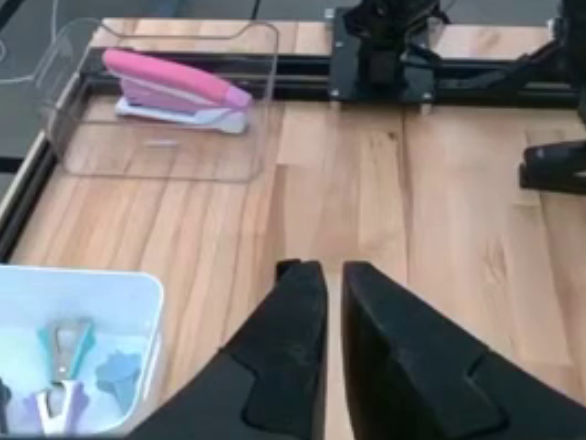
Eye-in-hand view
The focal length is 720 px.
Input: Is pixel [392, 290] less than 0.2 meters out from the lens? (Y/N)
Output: Y.
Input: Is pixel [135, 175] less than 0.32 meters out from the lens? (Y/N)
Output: N.
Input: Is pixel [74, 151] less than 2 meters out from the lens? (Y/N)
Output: Y.
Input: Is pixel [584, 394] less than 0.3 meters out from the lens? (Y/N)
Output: N.
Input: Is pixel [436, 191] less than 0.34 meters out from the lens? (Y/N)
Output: N.
